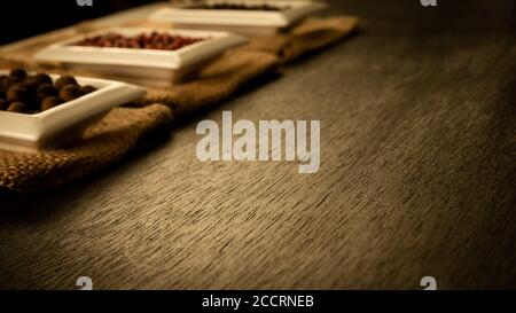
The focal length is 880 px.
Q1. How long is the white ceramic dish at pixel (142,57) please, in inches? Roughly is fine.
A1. 4 inches.

